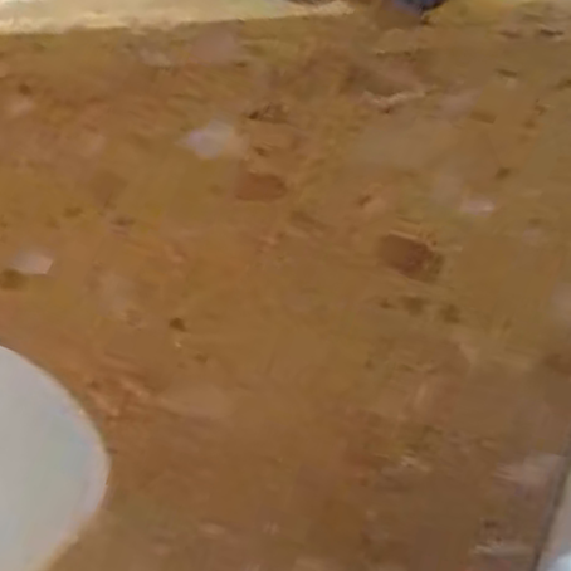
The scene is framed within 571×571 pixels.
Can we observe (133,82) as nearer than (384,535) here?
Yes

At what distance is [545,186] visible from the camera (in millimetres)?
552

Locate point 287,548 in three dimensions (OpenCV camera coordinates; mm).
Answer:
(1, 234, 862)

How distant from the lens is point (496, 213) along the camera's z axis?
22.34 inches

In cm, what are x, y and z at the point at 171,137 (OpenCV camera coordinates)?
(-6.2, -8.0, 50.1)

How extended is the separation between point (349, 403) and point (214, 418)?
0.097 metres

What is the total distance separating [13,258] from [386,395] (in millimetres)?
282

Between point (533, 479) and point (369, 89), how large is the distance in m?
0.424

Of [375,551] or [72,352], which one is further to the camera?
[375,551]

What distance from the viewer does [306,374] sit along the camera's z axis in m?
0.661

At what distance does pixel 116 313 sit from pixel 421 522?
34.9cm

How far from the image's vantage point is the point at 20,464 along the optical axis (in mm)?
913

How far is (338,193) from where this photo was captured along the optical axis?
545mm

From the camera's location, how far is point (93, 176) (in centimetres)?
52.3

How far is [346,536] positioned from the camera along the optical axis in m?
0.837

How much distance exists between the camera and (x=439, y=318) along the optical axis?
0.637m

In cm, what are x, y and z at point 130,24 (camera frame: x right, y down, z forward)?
(-7.2, -12.1, 42.6)

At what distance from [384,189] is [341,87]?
0.303 ft

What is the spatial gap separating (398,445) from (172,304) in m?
0.227

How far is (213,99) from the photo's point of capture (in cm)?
47.6

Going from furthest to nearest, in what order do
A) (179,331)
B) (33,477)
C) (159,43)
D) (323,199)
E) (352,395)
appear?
(33,477) > (352,395) > (179,331) > (323,199) > (159,43)

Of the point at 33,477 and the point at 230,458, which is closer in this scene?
the point at 230,458

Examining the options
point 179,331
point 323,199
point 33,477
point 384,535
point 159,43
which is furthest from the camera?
point 33,477
